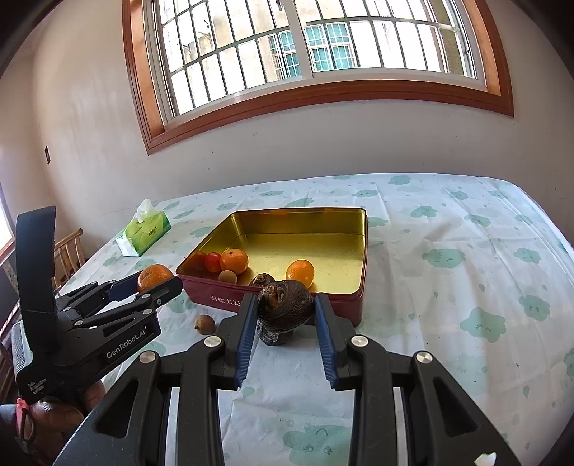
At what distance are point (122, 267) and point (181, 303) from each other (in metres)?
0.274

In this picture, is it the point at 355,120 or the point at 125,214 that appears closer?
the point at 355,120

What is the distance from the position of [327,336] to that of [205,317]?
0.642ft

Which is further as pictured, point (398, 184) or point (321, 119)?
point (321, 119)

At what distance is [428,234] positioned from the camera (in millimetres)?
306

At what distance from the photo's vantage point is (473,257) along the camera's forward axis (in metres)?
0.238

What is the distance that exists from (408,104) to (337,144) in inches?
11.17

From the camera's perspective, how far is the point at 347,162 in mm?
680

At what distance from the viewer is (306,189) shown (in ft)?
1.861

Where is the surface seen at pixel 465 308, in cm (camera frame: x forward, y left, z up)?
(18.1, -20.4, -7.3)

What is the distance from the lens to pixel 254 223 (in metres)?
0.401

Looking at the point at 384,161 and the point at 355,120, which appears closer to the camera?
the point at 355,120

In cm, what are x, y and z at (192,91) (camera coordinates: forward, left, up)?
(85.3, 47.6, 77.3)

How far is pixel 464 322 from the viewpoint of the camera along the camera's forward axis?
0.550 ft

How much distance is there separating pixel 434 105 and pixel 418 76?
0.475ft

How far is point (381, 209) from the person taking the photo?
0.402 m

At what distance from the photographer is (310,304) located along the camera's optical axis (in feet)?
0.394

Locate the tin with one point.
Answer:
[337, 305]
